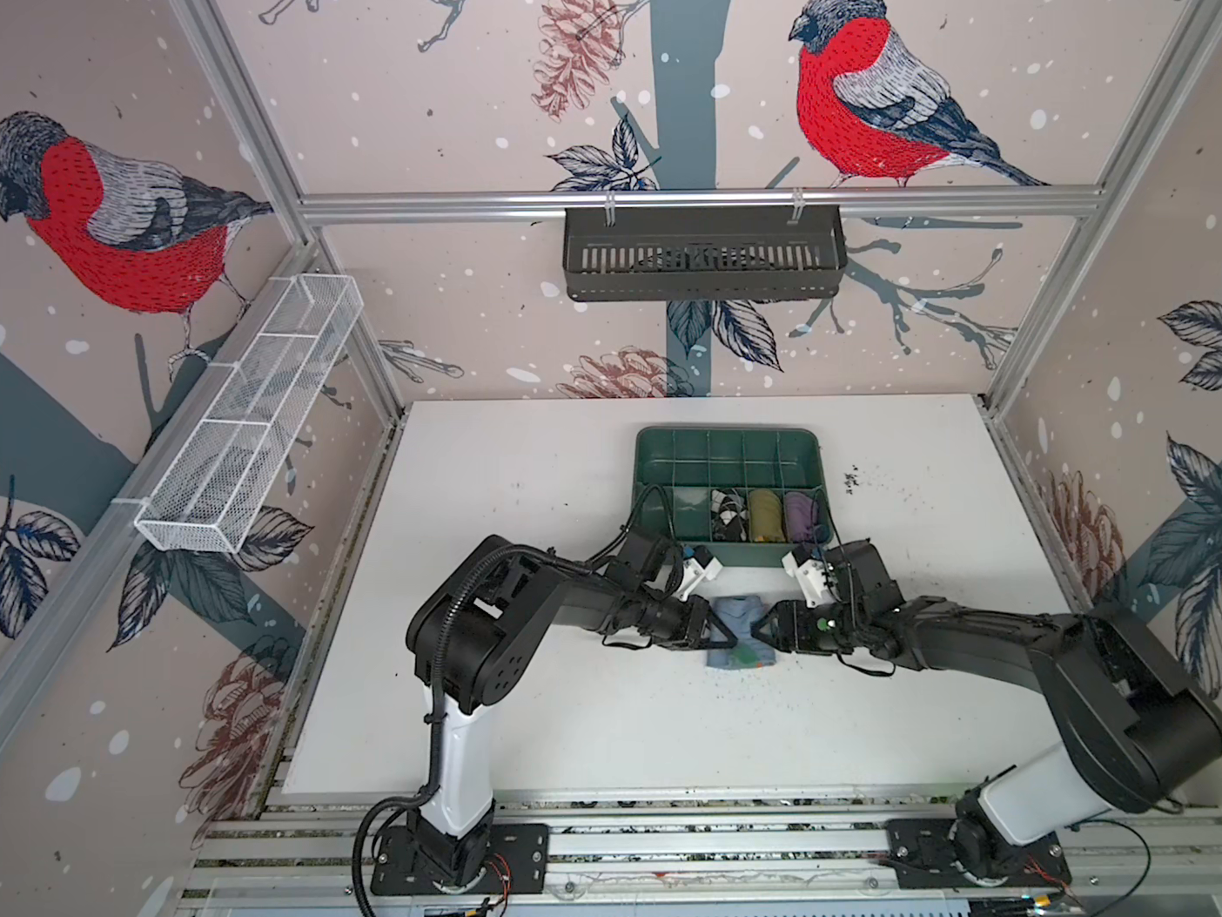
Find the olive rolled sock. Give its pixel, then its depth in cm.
(766, 516), 98.6 cm
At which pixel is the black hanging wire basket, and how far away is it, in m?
(645, 252), 1.075 m
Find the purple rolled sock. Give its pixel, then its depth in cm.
(801, 509), 98.7 cm
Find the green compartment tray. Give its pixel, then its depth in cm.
(786, 460), 112.9 cm
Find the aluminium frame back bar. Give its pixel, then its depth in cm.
(1050, 204), 93.6 cm
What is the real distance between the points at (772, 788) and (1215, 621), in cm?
57.6
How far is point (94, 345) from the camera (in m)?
0.63
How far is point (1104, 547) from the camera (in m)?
0.96
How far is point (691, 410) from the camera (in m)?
1.25
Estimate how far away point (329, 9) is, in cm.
77.7
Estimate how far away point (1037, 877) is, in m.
0.71
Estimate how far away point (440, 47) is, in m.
0.81
